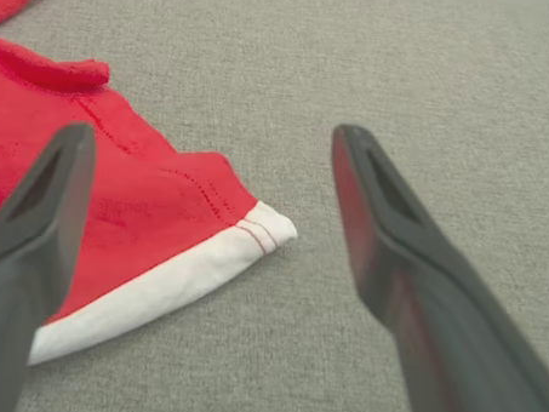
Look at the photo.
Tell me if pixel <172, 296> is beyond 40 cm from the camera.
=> nope
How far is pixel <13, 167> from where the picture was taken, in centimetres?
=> 20.5 cm or so.
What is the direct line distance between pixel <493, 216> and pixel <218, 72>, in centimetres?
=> It comes to 15.1 cm.
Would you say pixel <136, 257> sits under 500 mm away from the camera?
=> yep
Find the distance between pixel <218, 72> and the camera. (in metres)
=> It's about 0.312 m away.
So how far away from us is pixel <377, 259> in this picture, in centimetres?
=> Looks like 8.6 cm.
